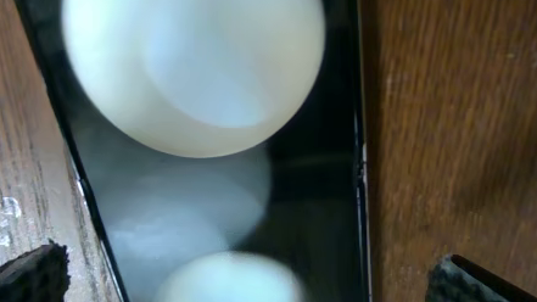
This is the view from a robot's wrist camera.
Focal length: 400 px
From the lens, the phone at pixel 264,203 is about 4 inches away.
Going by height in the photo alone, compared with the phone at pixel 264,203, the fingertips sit lower.
